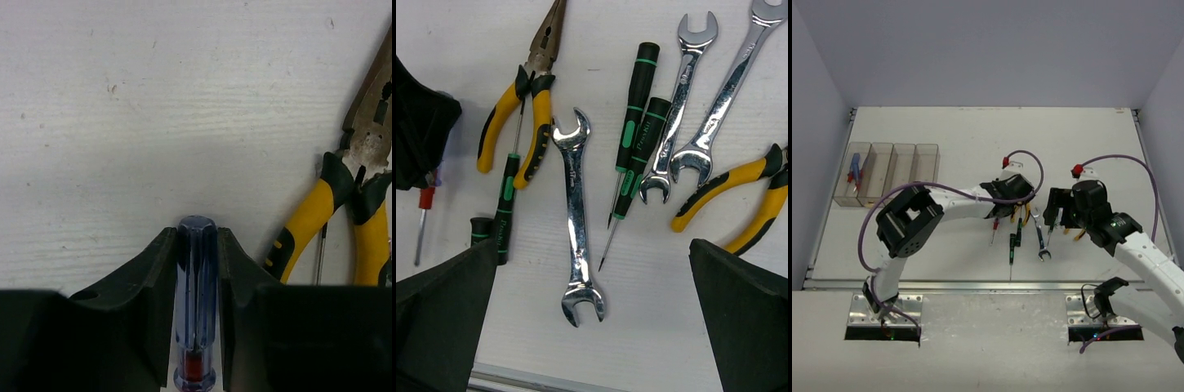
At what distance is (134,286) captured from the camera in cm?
8.1

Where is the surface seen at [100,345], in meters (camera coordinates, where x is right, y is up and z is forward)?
(-0.013, -0.020, 0.043)

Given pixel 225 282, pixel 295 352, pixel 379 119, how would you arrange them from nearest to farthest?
1. pixel 295 352
2. pixel 225 282
3. pixel 379 119

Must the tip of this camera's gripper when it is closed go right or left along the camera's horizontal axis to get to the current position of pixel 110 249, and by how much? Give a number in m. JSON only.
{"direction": "left", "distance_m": 0.041}

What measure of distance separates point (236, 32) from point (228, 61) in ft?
0.042

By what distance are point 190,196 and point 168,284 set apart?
0.070 m

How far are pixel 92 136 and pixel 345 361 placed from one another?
0.458ft

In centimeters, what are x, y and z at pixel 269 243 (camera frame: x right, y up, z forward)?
(3.5, -2.3, 15.0)

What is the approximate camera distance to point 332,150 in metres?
0.144

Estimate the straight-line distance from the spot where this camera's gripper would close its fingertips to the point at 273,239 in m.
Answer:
0.037

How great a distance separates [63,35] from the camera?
141 mm

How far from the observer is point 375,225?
135mm

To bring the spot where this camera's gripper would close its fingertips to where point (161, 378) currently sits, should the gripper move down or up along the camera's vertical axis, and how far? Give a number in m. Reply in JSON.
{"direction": "down", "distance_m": 0.027}

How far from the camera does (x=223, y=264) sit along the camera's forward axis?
9.8 cm

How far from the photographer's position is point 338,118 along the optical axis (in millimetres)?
142

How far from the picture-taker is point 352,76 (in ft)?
0.456

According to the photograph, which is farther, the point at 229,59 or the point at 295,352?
the point at 229,59

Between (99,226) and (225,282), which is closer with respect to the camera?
(225,282)

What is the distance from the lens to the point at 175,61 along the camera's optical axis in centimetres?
14.1

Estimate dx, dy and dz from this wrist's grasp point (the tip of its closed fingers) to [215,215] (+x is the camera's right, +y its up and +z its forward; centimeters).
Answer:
(0.9, 0.9, 0.0)

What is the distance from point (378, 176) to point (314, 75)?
52 millimetres

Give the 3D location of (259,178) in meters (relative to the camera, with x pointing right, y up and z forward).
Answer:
(0.030, 0.008, 0.147)

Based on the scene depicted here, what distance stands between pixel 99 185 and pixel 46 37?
2.67 inches

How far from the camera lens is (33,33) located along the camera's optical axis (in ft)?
0.464

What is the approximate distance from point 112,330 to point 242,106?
0.386 ft

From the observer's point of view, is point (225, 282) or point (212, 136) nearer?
point (225, 282)

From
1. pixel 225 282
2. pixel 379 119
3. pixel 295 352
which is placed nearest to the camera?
pixel 295 352
